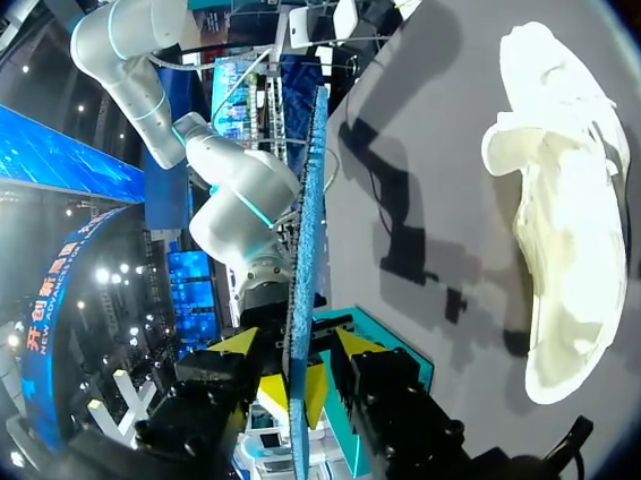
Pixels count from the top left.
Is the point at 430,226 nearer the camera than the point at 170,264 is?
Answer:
Yes.
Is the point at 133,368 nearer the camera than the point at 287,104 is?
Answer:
No.
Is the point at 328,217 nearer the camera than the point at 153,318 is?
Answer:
Yes.
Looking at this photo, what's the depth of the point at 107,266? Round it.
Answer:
Its depth is about 3.2 m.
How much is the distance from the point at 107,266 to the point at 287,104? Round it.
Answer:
Around 4.4 m.
